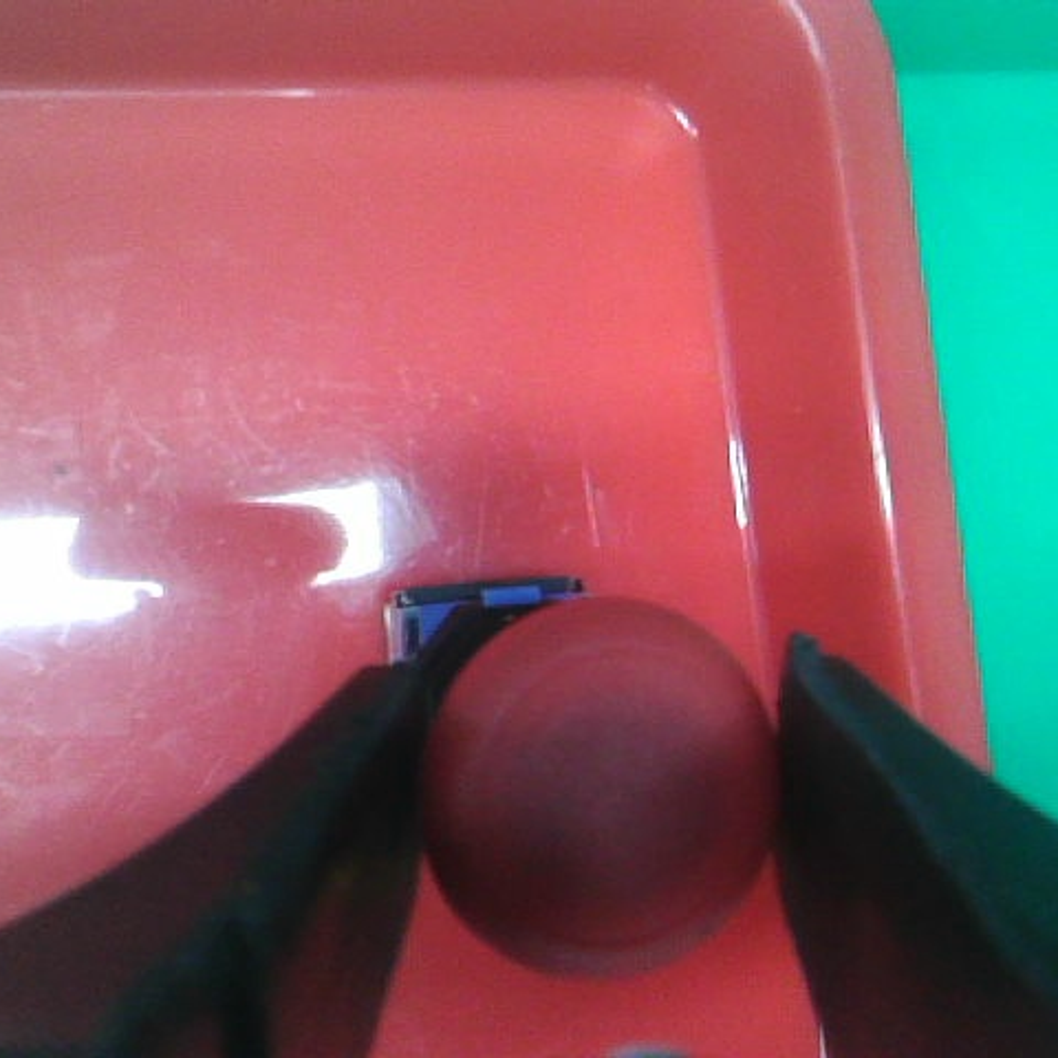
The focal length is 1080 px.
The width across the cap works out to 0.036 m.
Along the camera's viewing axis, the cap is 0.106 m out.
